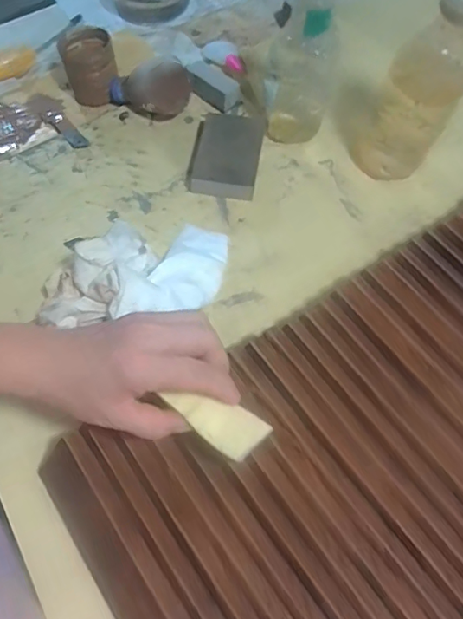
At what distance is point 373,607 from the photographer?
38.9cm

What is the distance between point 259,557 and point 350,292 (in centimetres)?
22.5

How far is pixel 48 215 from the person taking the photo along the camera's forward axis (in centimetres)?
56.7

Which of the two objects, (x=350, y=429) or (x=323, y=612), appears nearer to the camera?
(x=323, y=612)

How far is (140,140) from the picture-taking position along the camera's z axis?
0.612m

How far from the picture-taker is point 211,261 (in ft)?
1.763

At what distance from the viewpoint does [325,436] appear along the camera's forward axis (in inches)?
17.05

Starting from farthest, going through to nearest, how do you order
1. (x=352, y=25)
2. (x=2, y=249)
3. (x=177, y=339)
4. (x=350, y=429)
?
(x=352, y=25)
(x=2, y=249)
(x=350, y=429)
(x=177, y=339)

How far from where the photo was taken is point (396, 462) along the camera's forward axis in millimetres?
429

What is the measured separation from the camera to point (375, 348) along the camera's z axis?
468mm

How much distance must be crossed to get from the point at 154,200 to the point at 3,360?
11.52 inches

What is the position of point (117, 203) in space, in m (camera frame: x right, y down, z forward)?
(-0.130, -0.120, 0.578)

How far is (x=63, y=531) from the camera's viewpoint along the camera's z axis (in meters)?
0.450

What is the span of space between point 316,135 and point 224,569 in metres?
0.461

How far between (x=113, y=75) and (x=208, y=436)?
46.6cm

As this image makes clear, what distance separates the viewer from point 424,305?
48.6 cm

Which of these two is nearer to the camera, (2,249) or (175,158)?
(2,249)

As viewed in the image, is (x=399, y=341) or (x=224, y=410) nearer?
(x=224, y=410)

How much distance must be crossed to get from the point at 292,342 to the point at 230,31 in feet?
1.606

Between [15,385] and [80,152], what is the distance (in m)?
0.350

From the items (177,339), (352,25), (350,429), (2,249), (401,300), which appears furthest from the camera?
(352,25)

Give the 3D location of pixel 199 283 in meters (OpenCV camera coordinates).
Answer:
(-0.034, -0.027, 0.511)

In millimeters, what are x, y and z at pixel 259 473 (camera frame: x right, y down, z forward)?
(17, 120, 412)
